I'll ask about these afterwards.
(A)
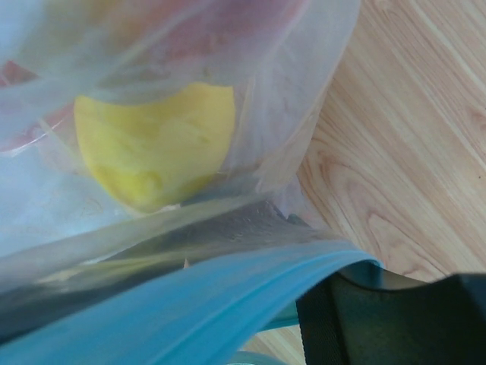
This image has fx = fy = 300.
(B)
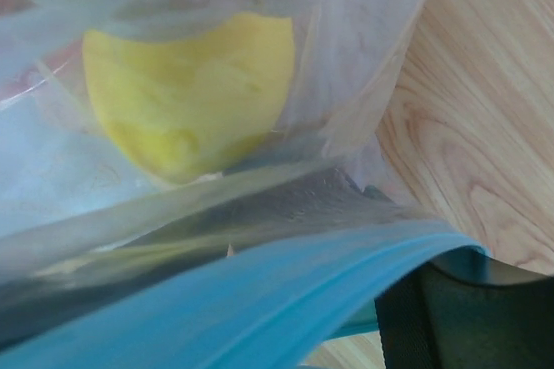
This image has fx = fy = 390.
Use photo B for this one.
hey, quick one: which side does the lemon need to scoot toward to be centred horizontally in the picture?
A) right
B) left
A)
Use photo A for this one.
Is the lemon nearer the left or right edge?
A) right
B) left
B)
